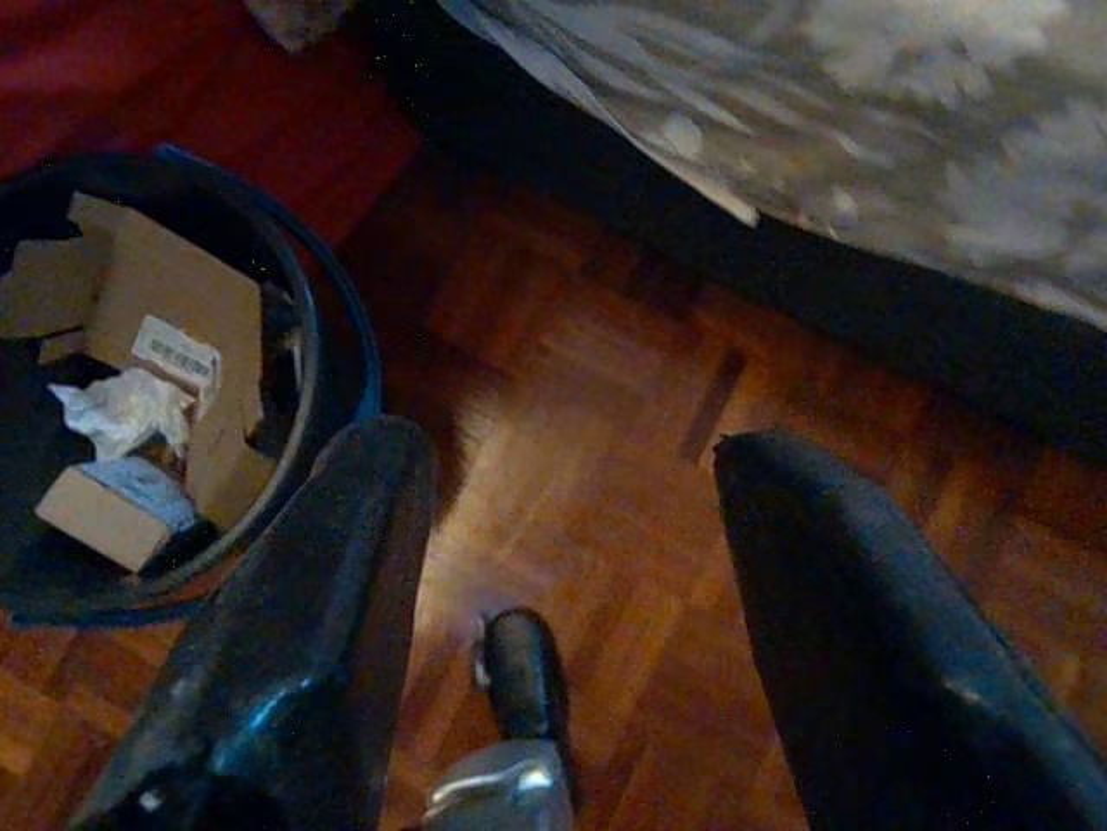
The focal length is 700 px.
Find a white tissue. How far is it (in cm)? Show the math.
Pixel: (121, 411)
Endpoints: (64, 417), (182, 411)
Span in the image = √((182 − 64)² + (417 − 411)²) = 118 px
Actual span ≈ 9.8 cm
Depth = focal length × actual span ÷ span in the image = 700 × 9.8 ÷ 118 = 58.1 cm
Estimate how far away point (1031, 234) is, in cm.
42.6
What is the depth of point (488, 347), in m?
0.730
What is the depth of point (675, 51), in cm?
41.3
